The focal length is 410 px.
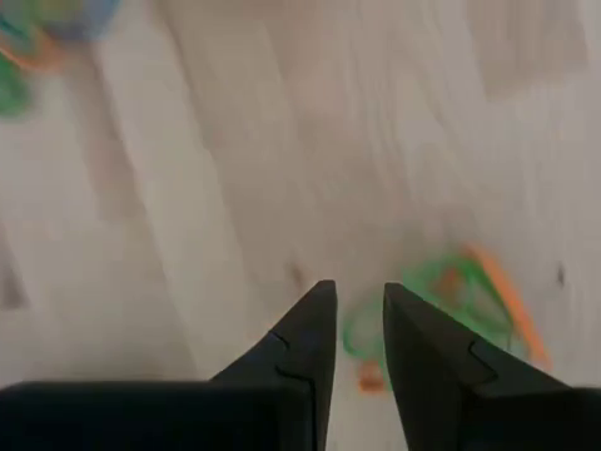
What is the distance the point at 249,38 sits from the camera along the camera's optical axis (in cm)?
20.7

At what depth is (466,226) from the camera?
0.636ft

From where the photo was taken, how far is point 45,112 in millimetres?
235

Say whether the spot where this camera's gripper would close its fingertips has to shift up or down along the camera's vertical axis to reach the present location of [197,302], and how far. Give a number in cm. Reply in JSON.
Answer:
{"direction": "down", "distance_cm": 2.3}

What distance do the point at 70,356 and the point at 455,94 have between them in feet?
0.84

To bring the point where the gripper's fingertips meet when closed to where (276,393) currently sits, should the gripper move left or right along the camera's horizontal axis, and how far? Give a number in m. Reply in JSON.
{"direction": "left", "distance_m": 0.019}

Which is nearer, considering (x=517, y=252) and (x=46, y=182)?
(x=517, y=252)

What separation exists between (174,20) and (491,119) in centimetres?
16.7

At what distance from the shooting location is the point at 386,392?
8.20 inches

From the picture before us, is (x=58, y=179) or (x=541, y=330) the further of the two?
(x=58, y=179)

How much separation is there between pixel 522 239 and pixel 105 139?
8.78 inches

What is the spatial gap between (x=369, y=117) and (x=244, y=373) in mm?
163

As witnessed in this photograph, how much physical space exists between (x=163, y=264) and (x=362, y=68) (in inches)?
5.81

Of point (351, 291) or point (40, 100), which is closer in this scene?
point (351, 291)

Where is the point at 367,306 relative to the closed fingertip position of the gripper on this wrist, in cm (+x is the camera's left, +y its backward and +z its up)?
(-1.7, -9.9, -2.2)

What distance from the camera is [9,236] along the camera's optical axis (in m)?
0.25

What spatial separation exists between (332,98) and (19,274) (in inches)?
8.23

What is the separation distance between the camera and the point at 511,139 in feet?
0.61

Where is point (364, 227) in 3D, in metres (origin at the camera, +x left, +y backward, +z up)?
(-0.033, -0.204, -0.001)

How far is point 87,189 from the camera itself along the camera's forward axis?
0.23 m

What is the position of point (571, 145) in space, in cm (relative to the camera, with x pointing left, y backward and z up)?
(-12.6, -18.1, 3.7)

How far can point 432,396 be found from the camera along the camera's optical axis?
0.233ft

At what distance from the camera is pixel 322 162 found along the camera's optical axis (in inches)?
8.10

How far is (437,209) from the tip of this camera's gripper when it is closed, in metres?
0.10

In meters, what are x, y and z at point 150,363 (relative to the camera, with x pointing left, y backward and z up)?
(0.085, -0.236, -0.079)
